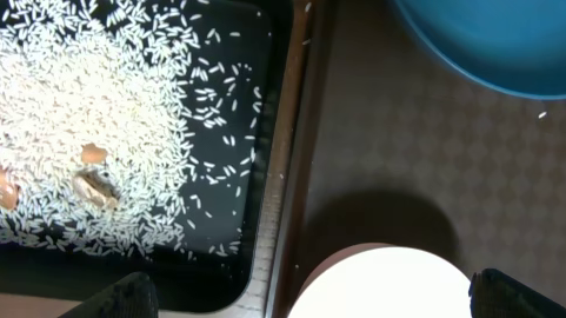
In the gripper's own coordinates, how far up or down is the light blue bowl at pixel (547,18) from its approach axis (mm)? up 44 mm
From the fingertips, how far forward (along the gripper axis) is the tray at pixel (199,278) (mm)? approximately 108 mm
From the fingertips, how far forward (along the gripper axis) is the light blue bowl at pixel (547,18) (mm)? approximately 196 mm
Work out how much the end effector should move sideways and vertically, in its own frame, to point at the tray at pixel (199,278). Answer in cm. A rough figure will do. left 7 cm / down 10 cm
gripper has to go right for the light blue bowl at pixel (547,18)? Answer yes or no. yes
